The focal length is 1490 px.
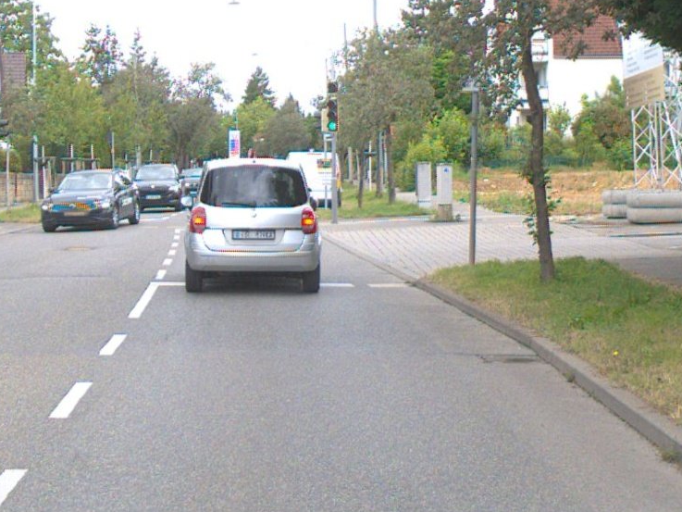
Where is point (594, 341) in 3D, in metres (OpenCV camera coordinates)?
(1.99, 0.63, 11.80)

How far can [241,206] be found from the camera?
1736cm

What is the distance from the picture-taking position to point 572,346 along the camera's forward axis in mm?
11982

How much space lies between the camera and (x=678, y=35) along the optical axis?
18335 millimetres

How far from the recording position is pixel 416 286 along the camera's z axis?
19.2 metres

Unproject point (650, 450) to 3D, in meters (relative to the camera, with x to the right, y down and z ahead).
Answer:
(1.70, 1.02, 8.32)

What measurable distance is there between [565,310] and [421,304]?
302 cm

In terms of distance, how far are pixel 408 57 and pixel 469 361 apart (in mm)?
37947

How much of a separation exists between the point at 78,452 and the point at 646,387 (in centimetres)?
383

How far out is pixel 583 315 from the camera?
43.1ft

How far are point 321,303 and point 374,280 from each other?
11.2ft

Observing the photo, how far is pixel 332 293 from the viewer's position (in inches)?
708

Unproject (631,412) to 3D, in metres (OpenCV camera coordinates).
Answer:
(1.82, 0.93, 9.46)

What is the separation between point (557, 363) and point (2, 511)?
613cm

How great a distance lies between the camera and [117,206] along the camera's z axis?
37694mm

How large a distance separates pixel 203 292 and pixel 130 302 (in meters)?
1.30

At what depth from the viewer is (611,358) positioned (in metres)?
11.0

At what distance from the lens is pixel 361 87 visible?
50.4m
